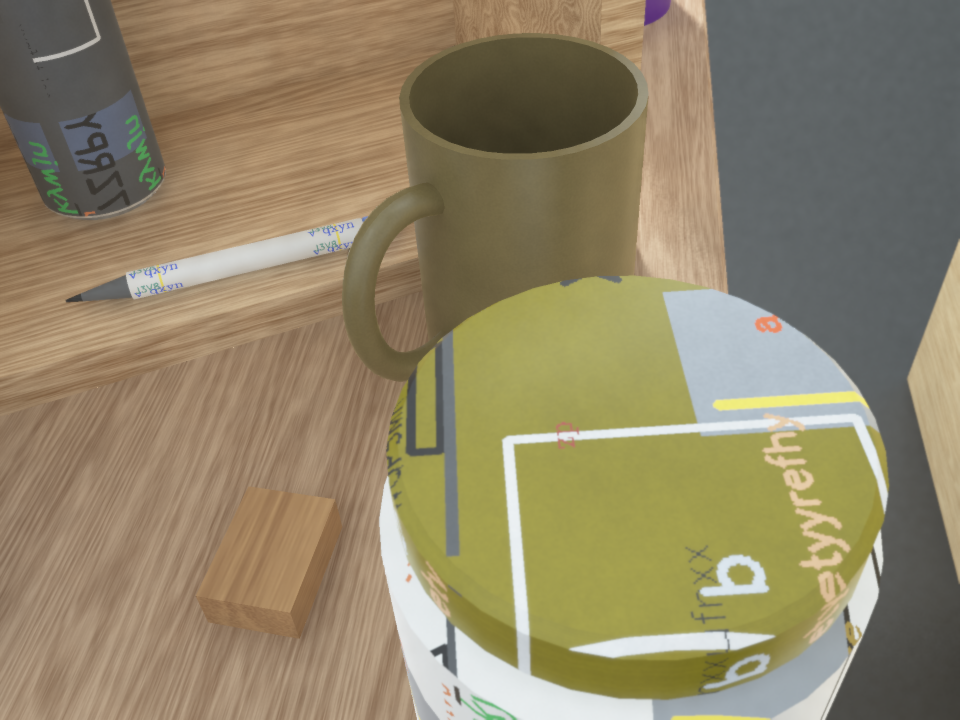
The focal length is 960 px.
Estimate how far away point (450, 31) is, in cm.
49.6
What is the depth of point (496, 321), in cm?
16.7
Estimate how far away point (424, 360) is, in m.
0.162
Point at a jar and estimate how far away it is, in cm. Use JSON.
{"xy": [630, 511], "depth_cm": 13.7}
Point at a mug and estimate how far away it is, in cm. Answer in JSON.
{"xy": [503, 198], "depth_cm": 27.3}
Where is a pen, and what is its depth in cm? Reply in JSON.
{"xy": [226, 263], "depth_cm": 36.8}
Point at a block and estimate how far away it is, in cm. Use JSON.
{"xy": [271, 562], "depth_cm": 28.4}
